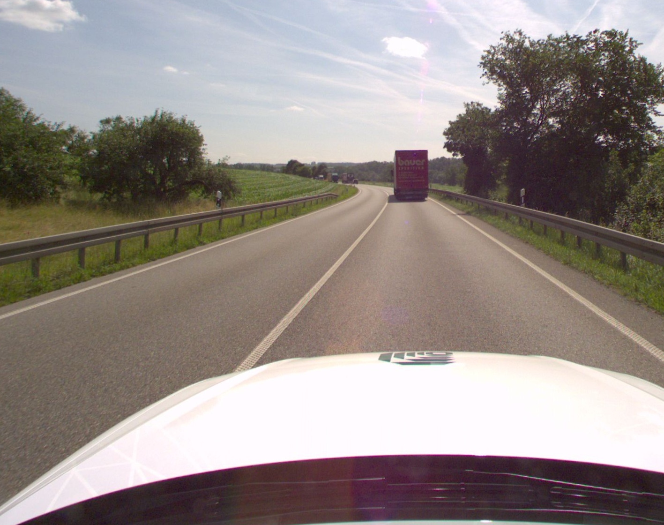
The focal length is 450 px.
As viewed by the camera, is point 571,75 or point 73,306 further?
point 571,75

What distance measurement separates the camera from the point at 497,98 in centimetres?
2443

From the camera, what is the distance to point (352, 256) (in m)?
9.56

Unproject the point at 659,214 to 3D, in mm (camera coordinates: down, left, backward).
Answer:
(-1240, -9499, -11802)

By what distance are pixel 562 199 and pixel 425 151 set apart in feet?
51.8

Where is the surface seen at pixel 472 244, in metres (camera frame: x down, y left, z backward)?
(-0.40, -3.43, -10.71)

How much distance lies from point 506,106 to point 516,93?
105 centimetres

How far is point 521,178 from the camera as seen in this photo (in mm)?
21902

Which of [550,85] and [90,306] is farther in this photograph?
[550,85]

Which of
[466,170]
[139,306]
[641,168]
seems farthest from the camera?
[466,170]

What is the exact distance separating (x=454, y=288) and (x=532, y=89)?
18436mm

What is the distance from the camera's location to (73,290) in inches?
305

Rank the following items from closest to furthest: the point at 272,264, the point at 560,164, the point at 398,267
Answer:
the point at 398,267
the point at 272,264
the point at 560,164

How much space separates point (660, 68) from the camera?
16951 millimetres

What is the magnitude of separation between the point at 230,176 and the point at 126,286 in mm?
31091

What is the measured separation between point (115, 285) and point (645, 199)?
543 inches

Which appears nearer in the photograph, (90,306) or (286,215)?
(90,306)

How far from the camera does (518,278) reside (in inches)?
267

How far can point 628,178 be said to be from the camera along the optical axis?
16846 mm

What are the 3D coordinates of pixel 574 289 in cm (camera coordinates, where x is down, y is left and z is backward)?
(40, -334, -595)

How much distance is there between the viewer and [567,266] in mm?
7548

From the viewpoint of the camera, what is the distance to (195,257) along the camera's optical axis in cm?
1039

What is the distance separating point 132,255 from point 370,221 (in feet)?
29.9
